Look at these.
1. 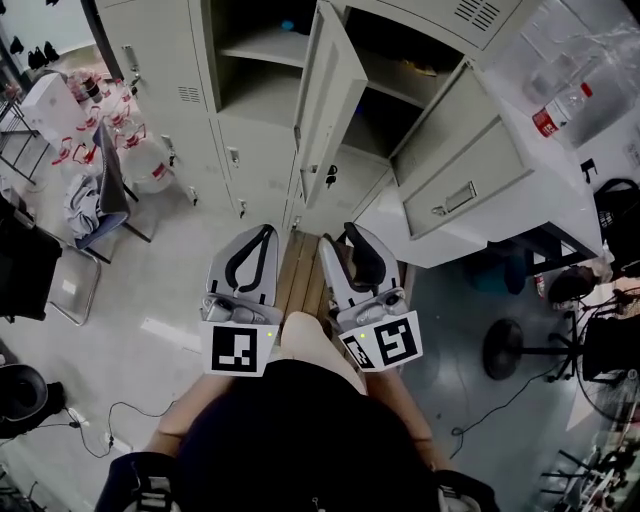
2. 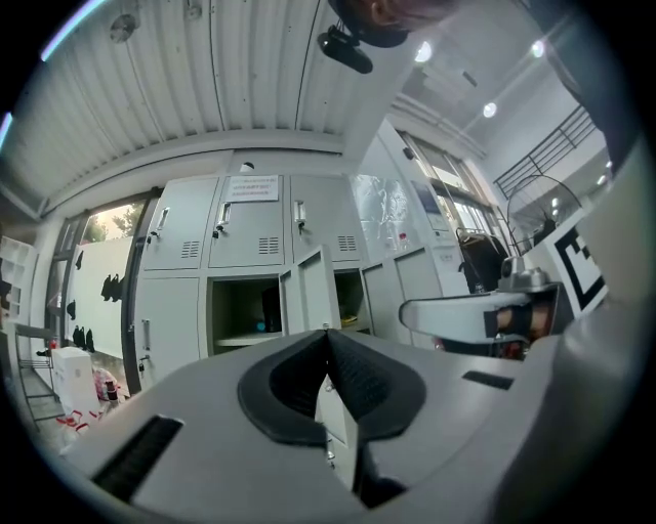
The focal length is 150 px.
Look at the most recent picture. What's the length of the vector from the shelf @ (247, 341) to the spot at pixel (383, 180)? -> about 1085 mm
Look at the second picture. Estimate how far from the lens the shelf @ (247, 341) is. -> about 400 mm
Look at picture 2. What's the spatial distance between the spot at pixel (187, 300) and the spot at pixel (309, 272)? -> about 422 mm
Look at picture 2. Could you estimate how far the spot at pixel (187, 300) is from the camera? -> about 386 mm
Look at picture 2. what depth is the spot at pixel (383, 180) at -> about 906 mm
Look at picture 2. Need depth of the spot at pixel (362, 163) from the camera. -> about 1538 mm
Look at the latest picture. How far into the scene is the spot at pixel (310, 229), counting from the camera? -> about 574 mm
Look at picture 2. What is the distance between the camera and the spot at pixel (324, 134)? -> about 1359 mm
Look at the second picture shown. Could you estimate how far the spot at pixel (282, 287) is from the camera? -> about 480 mm
